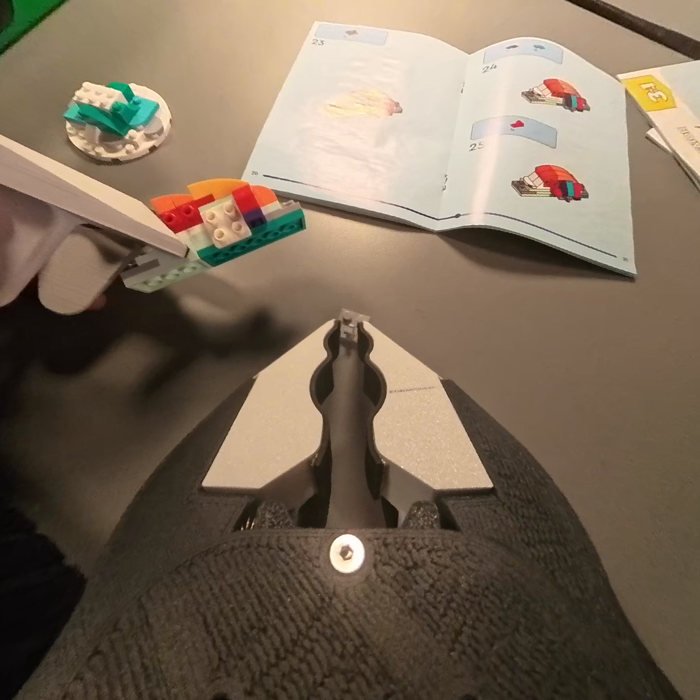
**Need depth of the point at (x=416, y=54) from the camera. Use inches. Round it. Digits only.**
9

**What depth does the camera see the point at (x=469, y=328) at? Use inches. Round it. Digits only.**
6

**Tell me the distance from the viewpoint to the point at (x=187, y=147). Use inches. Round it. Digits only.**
8

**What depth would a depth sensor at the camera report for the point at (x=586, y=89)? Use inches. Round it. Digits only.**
8

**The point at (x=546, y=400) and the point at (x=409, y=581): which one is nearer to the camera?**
point at (x=409, y=581)

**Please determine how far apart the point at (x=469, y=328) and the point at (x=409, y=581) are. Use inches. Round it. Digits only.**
6

